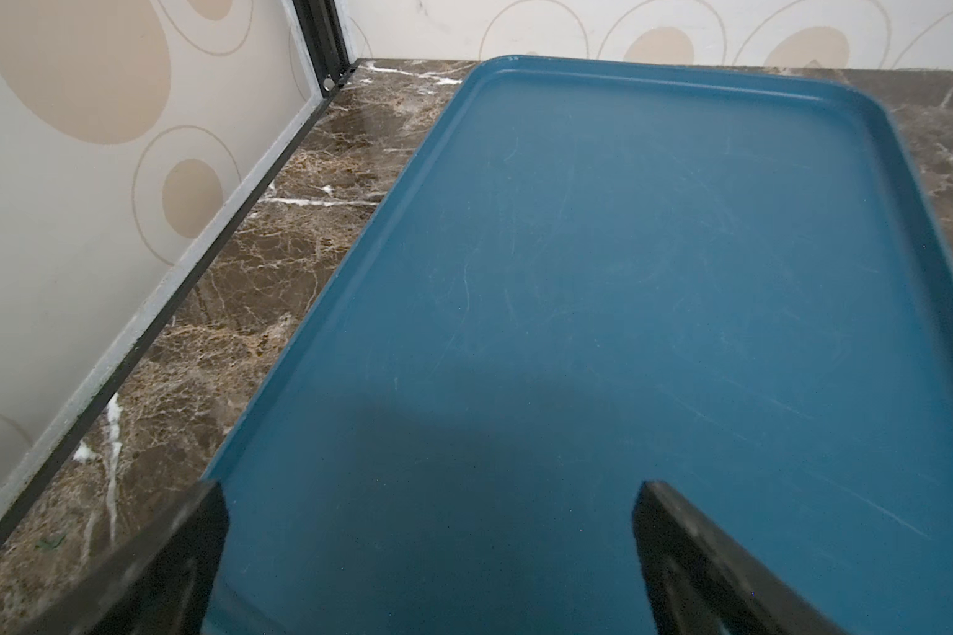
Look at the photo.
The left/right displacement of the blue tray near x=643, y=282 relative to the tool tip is 10.7 cm right.
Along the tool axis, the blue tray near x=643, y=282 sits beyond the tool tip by 12.1 cm.
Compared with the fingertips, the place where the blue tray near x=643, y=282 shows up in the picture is higher.
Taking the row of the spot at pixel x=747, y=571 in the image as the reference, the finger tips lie above it.
